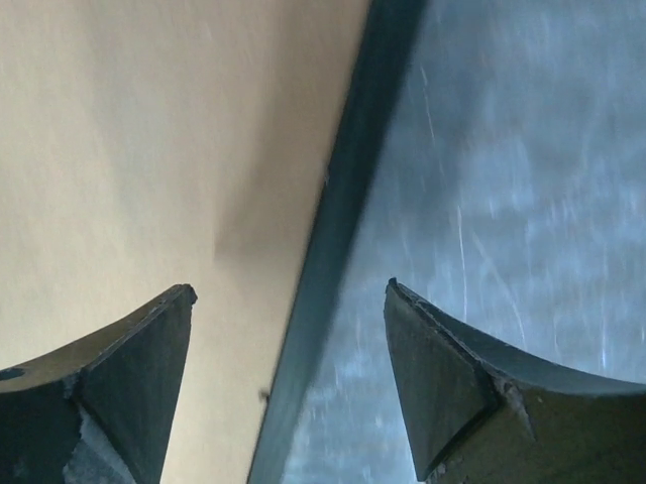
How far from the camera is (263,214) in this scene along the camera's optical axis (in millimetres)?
158

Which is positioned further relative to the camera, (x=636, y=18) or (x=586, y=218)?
(x=586, y=218)

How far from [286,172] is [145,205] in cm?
5.3

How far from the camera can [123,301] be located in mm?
177

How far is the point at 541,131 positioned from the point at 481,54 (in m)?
0.034

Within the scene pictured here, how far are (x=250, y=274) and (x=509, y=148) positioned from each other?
10.4 centimetres

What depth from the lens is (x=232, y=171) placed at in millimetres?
149

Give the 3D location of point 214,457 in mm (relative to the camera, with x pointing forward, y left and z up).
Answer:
(237, 60, -120)

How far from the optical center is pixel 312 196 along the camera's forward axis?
0.508 ft

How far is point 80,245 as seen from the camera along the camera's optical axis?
16.3 centimetres

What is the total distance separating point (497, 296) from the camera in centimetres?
18.6

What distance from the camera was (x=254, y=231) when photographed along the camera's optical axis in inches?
6.34

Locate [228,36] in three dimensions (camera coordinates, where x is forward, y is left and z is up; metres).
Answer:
(0.128, 0.028, 0.061)

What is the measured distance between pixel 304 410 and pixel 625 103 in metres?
0.185

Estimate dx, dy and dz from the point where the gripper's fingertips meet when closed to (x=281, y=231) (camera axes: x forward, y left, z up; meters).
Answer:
(0.013, 0.003, 0.021)

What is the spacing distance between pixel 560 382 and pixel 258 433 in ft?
0.623

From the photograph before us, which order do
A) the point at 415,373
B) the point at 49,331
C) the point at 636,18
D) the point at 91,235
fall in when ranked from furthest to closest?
1. the point at 49,331
2. the point at 91,235
3. the point at 636,18
4. the point at 415,373

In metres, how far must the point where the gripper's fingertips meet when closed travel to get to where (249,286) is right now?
0.030

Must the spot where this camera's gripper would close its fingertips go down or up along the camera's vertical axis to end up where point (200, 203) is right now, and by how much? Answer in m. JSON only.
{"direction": "up", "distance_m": 0.031}

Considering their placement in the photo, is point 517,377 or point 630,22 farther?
point 630,22

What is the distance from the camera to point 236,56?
131 mm

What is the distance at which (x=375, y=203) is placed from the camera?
0.165 metres

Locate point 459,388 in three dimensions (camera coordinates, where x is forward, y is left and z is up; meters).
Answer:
(0.084, -0.026, -0.028)

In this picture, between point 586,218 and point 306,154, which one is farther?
point 586,218

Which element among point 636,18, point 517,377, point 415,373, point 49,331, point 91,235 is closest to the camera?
point 517,377

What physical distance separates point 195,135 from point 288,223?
0.045 meters

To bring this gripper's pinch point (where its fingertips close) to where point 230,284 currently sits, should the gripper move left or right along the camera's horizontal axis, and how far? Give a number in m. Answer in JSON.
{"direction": "left", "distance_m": 0.025}
